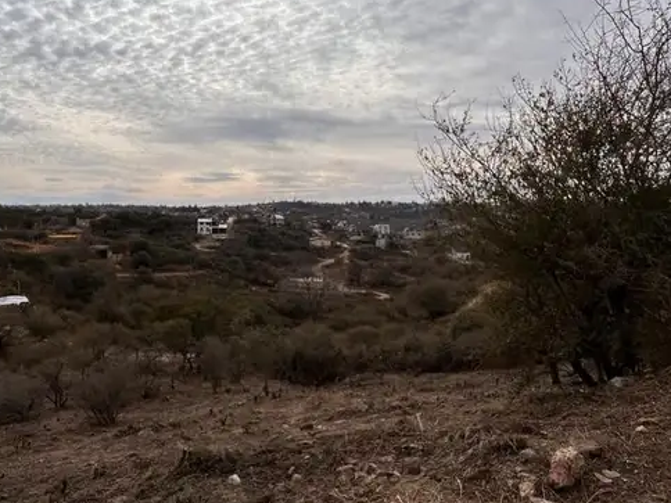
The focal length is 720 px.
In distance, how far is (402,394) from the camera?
32.2 ft

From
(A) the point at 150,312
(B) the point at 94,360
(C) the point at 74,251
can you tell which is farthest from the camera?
(C) the point at 74,251

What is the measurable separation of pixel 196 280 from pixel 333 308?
1158 cm

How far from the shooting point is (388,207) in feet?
181

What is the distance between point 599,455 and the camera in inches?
184

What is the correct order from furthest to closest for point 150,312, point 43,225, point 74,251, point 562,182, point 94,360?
point 43,225 → point 74,251 → point 150,312 → point 94,360 → point 562,182

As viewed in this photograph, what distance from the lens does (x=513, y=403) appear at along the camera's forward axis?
276 inches

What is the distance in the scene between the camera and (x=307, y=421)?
788cm

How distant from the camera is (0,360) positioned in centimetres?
1576

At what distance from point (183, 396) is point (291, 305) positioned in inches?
419

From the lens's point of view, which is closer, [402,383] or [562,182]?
[562,182]

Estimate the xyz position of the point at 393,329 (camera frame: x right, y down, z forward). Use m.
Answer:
(1.41, 1.94, 18.19)

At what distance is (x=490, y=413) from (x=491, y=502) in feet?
8.45

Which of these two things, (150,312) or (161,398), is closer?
(161,398)

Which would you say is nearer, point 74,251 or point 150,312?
point 150,312

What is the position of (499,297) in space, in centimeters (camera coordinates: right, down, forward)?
(169, 47, 758)

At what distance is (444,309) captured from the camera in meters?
21.3

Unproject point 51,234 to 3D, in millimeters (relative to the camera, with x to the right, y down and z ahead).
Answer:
(-17352, -1002, 42992)

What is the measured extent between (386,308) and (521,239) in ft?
50.8

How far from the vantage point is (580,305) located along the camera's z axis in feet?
22.9

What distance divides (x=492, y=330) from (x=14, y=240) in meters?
33.7

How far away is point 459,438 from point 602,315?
2.30m

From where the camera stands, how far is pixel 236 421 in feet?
28.2
